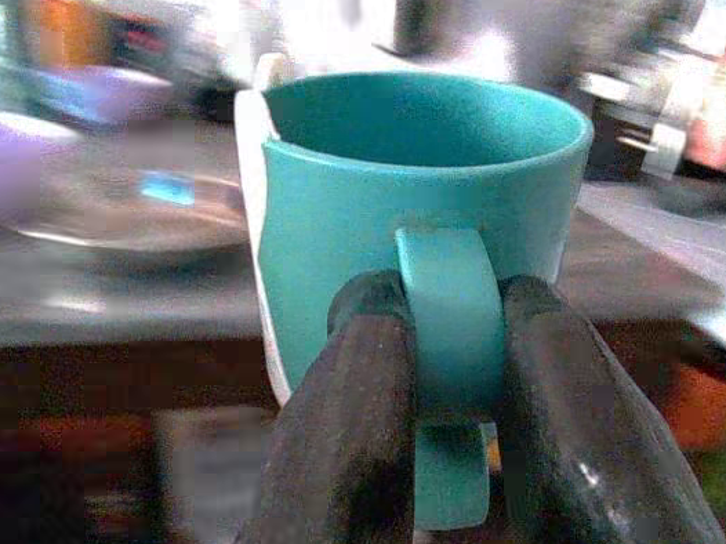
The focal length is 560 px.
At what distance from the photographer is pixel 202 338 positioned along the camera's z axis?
333 millimetres

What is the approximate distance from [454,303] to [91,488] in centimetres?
106.7

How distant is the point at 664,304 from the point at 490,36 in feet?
1.661

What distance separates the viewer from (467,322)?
0.079 meters

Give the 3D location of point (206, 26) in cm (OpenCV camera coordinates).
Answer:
(-23.5, -36.7, 84.5)

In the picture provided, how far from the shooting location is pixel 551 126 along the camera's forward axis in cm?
13.5

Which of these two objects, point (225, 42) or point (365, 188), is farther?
point (225, 42)

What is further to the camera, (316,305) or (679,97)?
(679,97)

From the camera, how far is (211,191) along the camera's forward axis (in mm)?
443

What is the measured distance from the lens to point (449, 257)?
8.6 cm

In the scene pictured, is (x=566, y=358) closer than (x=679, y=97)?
Yes

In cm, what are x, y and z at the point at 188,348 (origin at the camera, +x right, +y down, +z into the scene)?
(-10.3, 4.5, 33.5)

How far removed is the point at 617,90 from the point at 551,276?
0.782 metres

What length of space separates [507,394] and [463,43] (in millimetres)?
764

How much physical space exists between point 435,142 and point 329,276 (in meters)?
0.074

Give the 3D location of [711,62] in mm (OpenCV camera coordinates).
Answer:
(430, -258, 664)

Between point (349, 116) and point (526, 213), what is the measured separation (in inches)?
2.93

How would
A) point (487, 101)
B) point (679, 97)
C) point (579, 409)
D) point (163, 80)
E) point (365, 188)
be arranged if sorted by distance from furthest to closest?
point (163, 80) > point (679, 97) > point (487, 101) > point (365, 188) > point (579, 409)

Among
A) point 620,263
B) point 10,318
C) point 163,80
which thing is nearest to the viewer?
point 10,318

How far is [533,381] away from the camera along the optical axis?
6.5cm

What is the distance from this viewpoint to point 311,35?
0.719 m

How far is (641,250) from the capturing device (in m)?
0.482

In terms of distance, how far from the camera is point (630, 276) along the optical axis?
1.404ft
